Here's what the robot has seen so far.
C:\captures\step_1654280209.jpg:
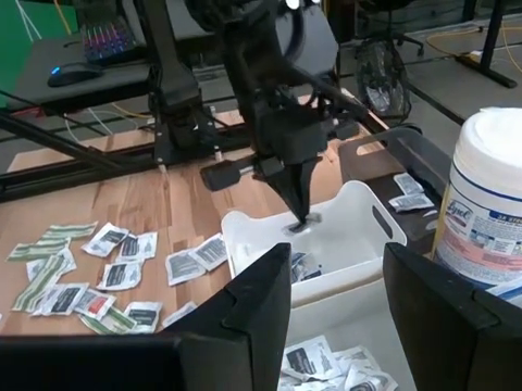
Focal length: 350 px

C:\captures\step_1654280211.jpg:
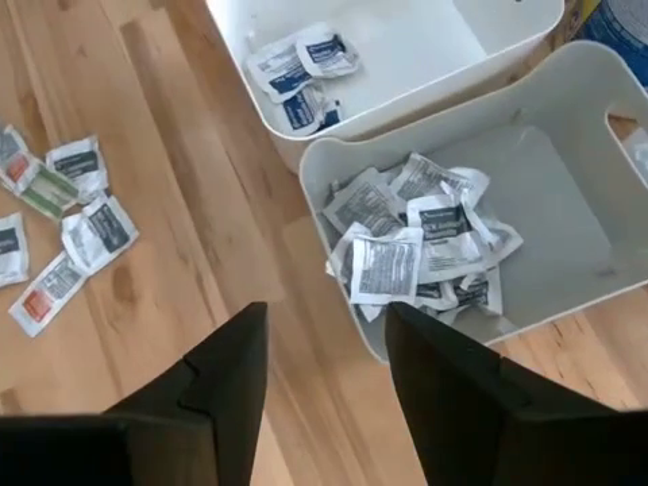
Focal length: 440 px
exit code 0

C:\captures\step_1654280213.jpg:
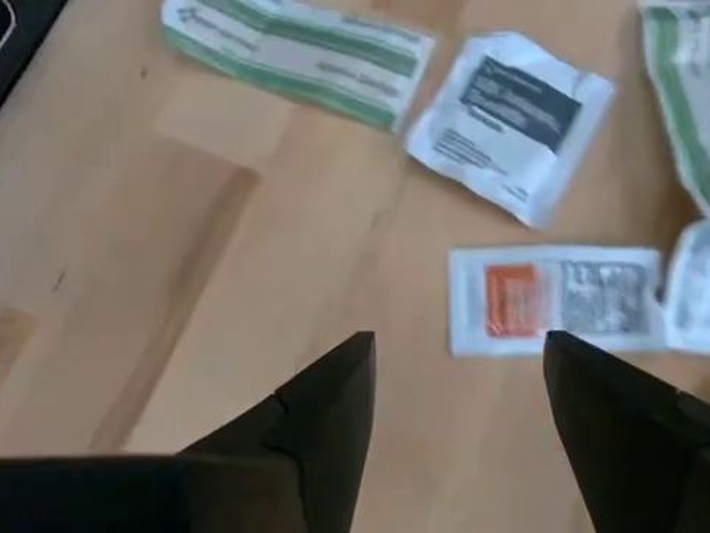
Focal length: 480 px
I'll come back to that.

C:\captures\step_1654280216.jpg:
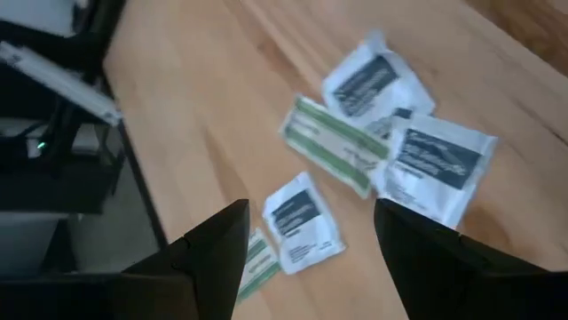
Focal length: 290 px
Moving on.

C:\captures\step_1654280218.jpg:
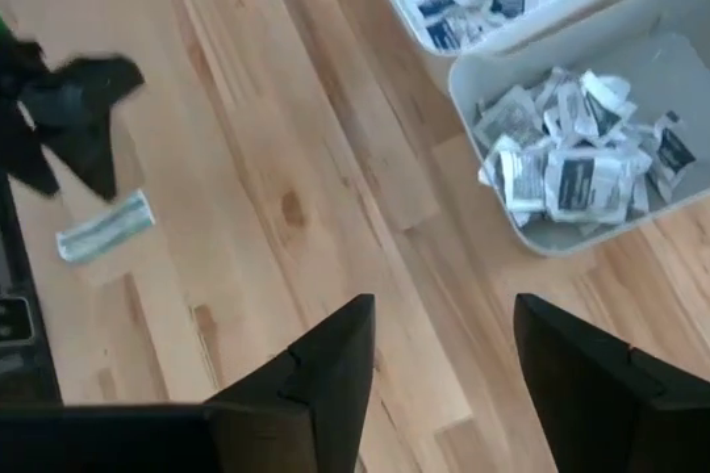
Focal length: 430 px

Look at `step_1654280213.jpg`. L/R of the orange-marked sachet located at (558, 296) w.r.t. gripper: right
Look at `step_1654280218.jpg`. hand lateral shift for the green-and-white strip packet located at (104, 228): left: 28.5cm
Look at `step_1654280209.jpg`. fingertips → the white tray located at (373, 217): 36.0cm
